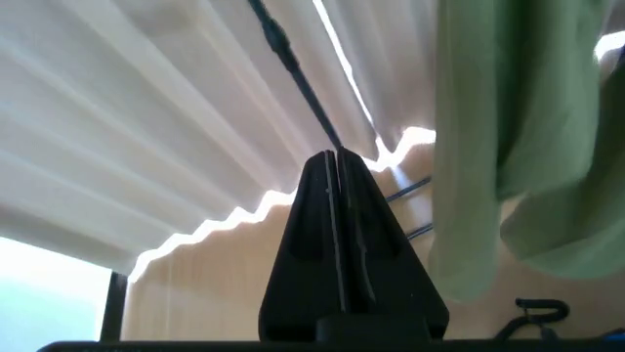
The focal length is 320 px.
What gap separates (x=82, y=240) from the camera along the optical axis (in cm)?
137.1

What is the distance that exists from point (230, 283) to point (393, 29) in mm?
1113

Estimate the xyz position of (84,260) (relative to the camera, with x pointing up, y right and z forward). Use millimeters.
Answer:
(-362, -963, 1384)

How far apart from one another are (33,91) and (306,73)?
2.251 feet

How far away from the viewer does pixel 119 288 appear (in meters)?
1.563

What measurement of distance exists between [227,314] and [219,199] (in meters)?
0.458

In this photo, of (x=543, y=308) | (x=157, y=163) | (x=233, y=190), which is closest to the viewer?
(x=543, y=308)

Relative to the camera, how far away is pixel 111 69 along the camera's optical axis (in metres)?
0.786

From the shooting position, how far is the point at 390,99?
1.060 m

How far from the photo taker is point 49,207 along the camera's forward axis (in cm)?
116.8

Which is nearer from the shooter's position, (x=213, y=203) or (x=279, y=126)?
(x=279, y=126)

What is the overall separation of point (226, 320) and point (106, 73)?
3.176ft

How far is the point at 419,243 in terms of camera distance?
1093 mm

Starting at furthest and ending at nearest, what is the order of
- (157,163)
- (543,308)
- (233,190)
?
(233,190)
(157,163)
(543,308)

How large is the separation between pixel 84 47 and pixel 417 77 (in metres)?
0.893

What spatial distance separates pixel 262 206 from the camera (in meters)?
1.445

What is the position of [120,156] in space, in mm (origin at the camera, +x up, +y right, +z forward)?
(62, -594, 1020)

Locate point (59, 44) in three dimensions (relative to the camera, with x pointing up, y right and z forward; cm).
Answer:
(29.3, -55.2, 71.3)

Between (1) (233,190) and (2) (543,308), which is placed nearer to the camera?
(2) (543,308)

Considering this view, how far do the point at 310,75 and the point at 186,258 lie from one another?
41.51 inches

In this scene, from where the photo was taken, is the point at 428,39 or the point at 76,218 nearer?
the point at 428,39

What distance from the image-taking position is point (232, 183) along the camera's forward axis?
1257mm

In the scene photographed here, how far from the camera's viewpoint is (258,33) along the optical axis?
2.616 feet
